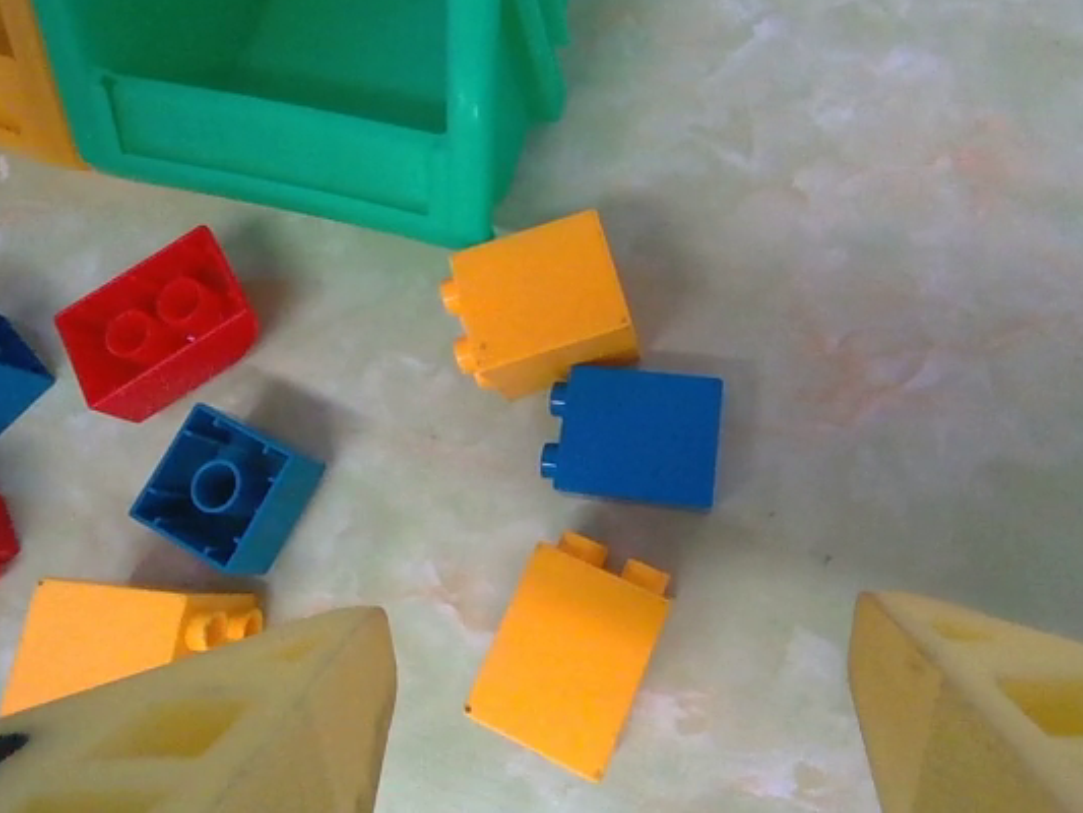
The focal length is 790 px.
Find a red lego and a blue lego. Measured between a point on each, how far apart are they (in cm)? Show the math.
Red lego: at (173, 320), depth ≈ 21.1 cm
Blue lego: at (643, 431), depth ≈ 19.2 cm
Gap across the image ≈ 12.8 cm
Depth gap = 21.1 - 19.2 = 1.9 cm
Total distance = √(gap across the image² + depth gap²) = √(12.8² + 1.9²) = 12.9 cm
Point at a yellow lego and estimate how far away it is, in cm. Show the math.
Location: (569, 651)
Edges: (531, 747), (608, 572)
Size in the image = √((608 - 531)² + (747 - 572)²) = 191 px
Actual size ≈ 3.8 cm
Distance from the camera = focal length × actual size / size in the image = 790 × 3.8 / 191 = 15.7 cm
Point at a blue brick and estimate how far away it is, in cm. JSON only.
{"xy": [1, 377], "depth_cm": 21.7}
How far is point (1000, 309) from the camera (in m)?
0.21
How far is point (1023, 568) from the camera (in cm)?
18.8
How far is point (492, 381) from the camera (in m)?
0.19
